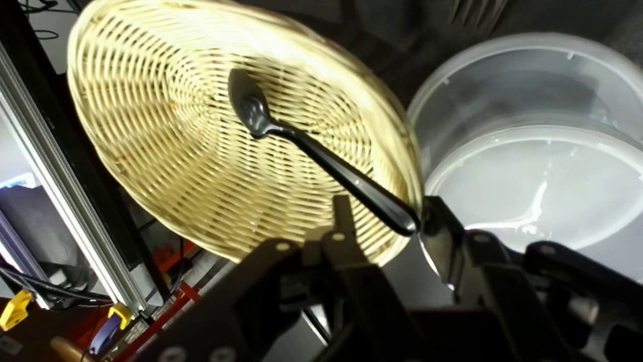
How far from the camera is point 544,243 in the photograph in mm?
123

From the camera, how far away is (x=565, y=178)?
0.604 ft

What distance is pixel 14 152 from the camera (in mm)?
420

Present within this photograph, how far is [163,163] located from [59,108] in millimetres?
237

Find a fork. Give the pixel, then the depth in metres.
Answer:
(477, 14), 0.173 metres

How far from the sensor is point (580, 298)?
0.11 meters

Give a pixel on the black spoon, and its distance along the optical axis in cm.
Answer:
(346, 173), 16.2 cm

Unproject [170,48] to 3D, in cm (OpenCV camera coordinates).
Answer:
(-9.6, -8.4, 23.3)

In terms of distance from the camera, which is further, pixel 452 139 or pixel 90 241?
pixel 90 241

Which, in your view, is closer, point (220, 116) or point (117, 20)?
point (117, 20)

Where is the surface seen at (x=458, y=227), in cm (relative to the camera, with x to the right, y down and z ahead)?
(5.1, 1.7, 13.7)

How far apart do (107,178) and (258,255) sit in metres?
0.43

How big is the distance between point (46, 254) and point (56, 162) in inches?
9.93

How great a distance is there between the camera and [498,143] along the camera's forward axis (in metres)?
0.18

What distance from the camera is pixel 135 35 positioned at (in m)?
0.22

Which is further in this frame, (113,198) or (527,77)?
(113,198)

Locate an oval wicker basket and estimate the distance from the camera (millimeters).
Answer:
[201,181], 282 millimeters

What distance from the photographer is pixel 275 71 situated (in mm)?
217

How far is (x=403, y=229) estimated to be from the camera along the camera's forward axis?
0.501 ft

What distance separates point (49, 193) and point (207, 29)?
352mm
